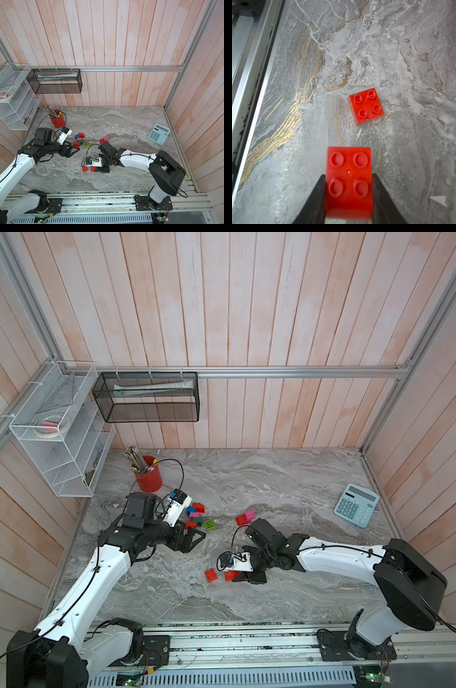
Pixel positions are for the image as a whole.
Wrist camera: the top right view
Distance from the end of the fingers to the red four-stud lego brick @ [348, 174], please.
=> It's 17 millimeters.
